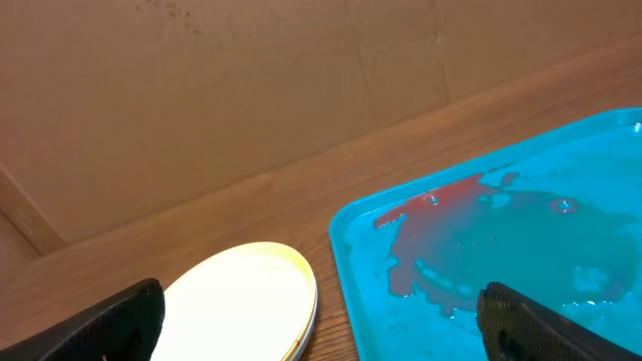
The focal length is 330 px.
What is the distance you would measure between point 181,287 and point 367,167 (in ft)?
0.997

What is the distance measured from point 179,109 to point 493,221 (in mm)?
509

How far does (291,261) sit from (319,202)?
0.455 ft

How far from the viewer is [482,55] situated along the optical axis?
1.975ft

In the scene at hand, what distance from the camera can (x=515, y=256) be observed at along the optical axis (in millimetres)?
281

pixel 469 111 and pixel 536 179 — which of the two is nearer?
pixel 536 179

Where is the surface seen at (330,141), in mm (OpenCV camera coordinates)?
(14, -77, 628)

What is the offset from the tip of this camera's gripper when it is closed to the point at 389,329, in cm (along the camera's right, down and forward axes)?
(5.5, 8.5, 16.7)

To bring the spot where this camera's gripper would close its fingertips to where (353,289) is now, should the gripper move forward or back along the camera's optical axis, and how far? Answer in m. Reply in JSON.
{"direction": "forward", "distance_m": 0.211}

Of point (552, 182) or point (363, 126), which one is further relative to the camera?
point (363, 126)

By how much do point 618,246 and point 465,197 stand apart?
138 millimetres

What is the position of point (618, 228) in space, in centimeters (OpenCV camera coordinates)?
(24.9, 3.9, 27.2)

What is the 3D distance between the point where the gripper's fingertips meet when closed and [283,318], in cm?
22.8

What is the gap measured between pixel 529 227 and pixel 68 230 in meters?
0.764

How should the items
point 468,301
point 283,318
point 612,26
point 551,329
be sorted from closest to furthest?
point 551,329 → point 468,301 → point 283,318 → point 612,26

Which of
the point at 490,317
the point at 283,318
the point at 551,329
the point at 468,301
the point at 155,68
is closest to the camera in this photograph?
the point at 551,329

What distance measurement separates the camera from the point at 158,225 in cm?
57.5

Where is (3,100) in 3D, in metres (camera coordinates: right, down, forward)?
(-0.514, -0.130, 0.520)

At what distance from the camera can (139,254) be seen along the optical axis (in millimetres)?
509

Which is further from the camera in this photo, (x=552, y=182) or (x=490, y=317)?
(x=552, y=182)

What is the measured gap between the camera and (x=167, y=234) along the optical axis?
1.757ft

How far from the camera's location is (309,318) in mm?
271

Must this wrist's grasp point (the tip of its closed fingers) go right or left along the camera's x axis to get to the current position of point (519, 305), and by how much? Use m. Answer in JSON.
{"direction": "right", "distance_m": 0.048}

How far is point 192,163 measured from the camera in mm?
606

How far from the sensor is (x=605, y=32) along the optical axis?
62.1 cm

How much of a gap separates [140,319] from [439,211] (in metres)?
0.332

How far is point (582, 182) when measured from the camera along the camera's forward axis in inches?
13.02
